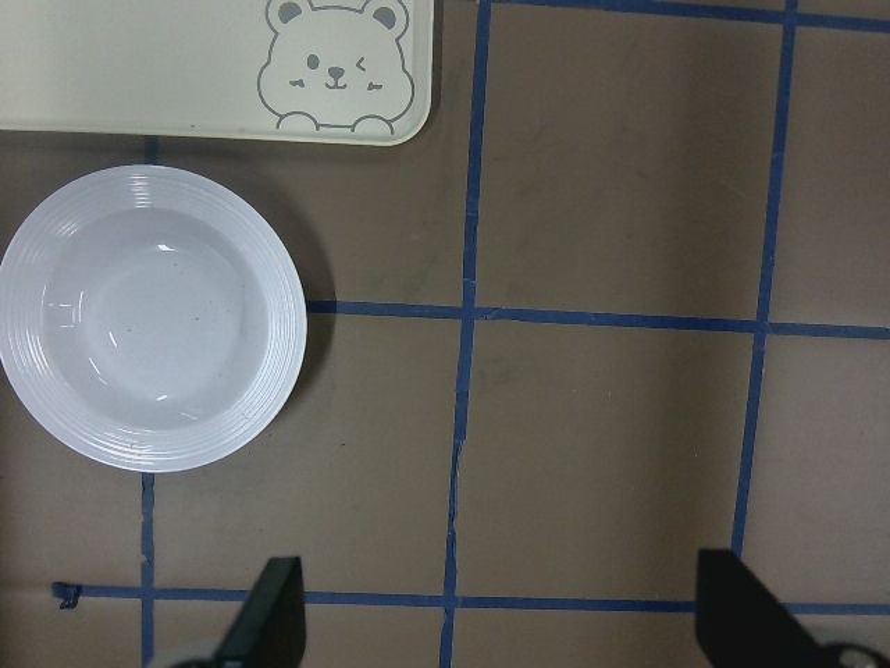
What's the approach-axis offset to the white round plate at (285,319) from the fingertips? 316 millimeters.
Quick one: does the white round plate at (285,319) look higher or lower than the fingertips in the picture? Higher.
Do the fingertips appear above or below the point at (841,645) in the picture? Above.
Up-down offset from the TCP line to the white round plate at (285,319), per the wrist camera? 40 millimeters up.
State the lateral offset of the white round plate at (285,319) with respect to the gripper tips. 132 millimeters to the left.
